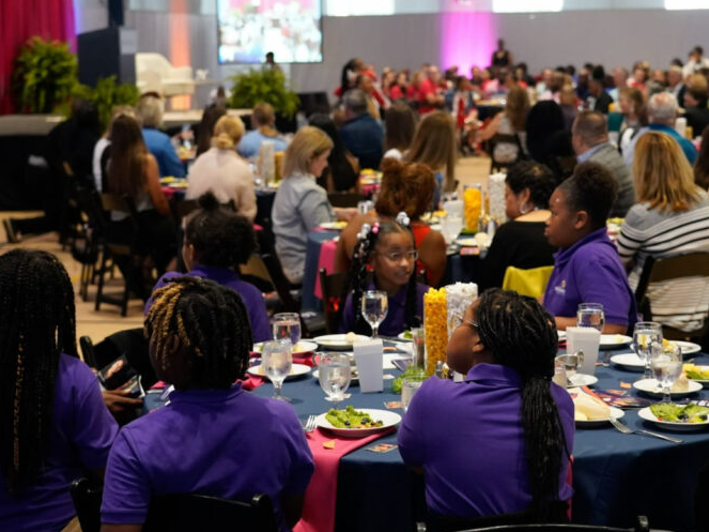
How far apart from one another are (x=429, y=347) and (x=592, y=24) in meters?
23.0

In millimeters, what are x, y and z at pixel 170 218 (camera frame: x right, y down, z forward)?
(-1305, -335, 8632)

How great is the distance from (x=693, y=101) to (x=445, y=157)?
5313 millimetres

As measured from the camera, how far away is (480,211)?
7.23m

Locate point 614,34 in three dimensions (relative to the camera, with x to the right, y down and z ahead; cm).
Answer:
(557, -495, 2564)

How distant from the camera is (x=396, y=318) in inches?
187

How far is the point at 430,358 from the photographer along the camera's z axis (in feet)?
12.8

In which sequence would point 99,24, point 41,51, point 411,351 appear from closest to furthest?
point 411,351, point 41,51, point 99,24

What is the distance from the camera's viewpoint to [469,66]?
2671cm

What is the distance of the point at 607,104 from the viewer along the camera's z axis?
1562cm

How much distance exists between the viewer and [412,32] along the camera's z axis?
87.2ft

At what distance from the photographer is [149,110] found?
999 centimetres

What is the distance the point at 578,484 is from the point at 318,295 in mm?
3473

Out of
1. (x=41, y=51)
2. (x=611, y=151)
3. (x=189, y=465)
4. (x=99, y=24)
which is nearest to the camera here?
(x=189, y=465)

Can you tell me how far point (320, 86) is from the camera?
1084 inches

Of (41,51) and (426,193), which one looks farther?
(41,51)

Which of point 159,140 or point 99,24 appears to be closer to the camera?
point 159,140

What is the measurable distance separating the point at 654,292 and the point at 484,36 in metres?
21.5

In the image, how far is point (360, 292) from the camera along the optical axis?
4.84 m

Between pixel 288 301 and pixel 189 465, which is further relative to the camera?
pixel 288 301

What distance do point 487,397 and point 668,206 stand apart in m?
3.10

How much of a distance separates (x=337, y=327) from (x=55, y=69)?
1321cm

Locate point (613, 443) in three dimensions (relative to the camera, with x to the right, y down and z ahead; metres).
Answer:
(0.70, 0.48, 3.26)
